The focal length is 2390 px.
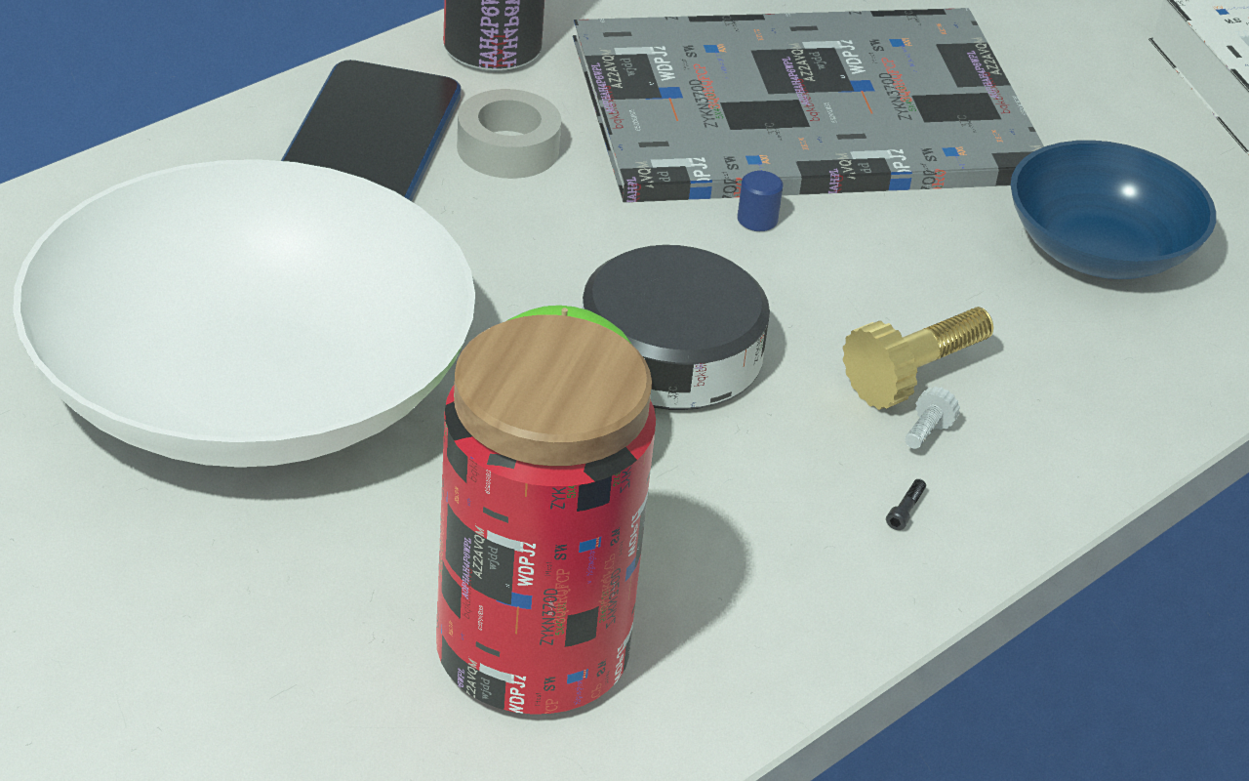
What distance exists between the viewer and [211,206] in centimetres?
111.0

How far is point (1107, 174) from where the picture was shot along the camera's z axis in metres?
1.215

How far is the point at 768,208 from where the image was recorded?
117.3 centimetres

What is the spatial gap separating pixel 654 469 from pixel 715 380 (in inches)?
2.03

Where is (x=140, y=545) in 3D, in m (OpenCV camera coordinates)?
(-0.199, 0.064, 0.983)

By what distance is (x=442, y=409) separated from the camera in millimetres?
1062

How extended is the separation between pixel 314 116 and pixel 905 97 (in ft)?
1.019

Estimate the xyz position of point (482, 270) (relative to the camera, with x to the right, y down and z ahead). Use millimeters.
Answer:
(-68, -57, 1141)

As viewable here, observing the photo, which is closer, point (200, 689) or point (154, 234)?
point (200, 689)

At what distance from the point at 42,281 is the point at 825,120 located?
420 mm

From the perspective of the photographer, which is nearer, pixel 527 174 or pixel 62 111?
pixel 527 174

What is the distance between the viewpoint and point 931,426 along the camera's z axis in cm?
106.1

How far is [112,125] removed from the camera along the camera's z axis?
8.423 ft

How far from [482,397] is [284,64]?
1901 millimetres

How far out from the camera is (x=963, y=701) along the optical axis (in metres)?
2.021

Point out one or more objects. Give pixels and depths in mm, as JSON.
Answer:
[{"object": "can", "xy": [685, 320], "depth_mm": 1068}]

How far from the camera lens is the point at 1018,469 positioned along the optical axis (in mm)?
1062

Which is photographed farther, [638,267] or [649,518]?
[638,267]
